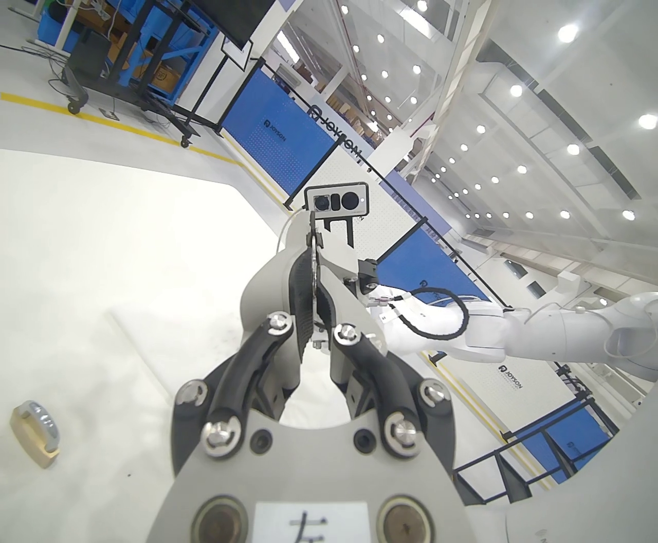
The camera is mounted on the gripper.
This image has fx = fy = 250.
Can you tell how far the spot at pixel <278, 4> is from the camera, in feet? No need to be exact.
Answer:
Maybe 8ft.
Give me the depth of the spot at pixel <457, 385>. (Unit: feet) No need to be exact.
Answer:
About 11ft.
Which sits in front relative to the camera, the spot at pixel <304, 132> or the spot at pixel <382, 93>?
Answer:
The spot at pixel <304, 132> is in front.
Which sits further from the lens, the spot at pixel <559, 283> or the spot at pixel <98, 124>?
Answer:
The spot at pixel <559, 283> lies farther out.
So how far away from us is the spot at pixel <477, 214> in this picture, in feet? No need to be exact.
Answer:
20ft or so.
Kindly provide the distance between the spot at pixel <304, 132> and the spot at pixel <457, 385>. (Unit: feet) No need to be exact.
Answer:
Around 13ft, point to point.
